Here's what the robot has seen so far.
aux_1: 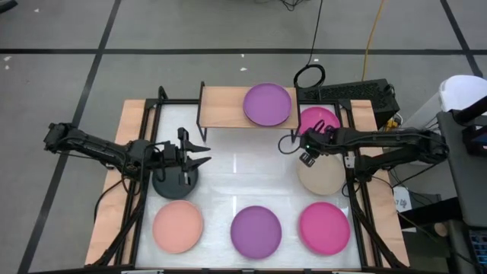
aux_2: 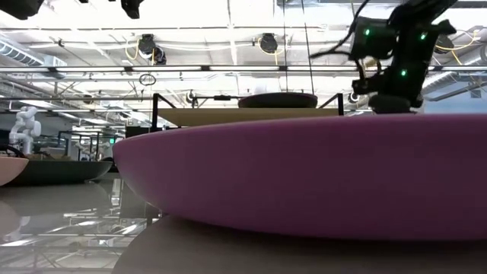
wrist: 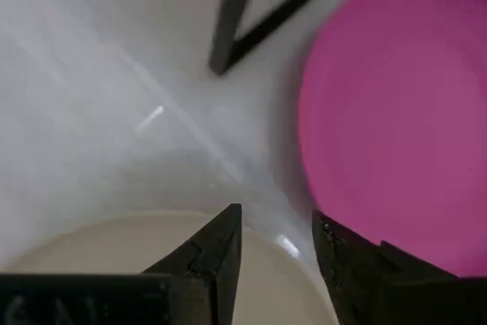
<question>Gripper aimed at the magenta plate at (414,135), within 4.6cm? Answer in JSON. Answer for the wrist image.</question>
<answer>{"value": false}</answer>
